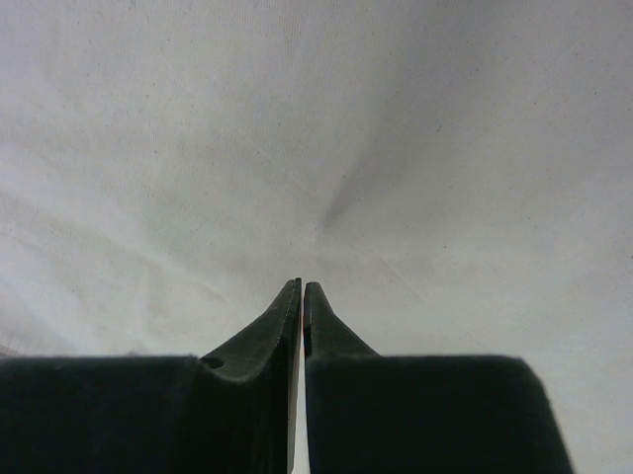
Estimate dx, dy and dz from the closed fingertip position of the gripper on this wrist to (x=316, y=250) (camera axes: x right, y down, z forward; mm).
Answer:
(5, -15, 23)

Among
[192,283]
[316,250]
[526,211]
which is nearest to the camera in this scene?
[526,211]

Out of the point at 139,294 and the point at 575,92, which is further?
the point at 139,294

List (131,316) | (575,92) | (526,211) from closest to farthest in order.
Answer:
1. (575,92)
2. (526,211)
3. (131,316)

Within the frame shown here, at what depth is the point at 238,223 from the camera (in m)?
0.17

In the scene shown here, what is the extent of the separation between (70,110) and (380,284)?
0.15m

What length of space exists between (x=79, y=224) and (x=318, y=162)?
119 mm

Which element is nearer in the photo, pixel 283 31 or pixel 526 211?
pixel 283 31

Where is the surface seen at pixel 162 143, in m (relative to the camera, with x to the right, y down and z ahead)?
(-0.062, -0.038, 0.152)

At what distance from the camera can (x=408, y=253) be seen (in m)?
0.17

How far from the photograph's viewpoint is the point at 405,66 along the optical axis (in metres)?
0.13

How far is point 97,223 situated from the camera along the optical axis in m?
0.18

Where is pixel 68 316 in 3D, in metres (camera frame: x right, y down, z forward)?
(-0.145, 0.044, 0.221)

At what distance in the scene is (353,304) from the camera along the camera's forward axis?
0.19 metres

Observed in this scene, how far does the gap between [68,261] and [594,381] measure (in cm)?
27.7

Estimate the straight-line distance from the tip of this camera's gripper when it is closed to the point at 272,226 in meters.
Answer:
0.03

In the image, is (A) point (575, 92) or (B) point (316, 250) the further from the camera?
(B) point (316, 250)

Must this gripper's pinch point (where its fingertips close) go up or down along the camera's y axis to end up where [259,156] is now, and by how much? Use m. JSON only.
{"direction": "up", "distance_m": 0.052}

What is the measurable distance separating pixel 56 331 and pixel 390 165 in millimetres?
220

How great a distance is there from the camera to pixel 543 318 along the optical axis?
0.584 feet

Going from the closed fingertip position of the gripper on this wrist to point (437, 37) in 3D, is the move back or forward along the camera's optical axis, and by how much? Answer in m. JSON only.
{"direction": "back", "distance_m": 0.029}

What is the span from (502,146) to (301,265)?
0.10 metres

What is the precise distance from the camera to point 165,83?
0.455 ft

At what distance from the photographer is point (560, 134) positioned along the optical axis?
13.2 centimetres

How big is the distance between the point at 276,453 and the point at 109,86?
139mm

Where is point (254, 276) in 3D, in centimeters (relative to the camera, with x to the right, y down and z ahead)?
(-3.1, 1.8, 18.5)

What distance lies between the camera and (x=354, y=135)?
0.14 meters
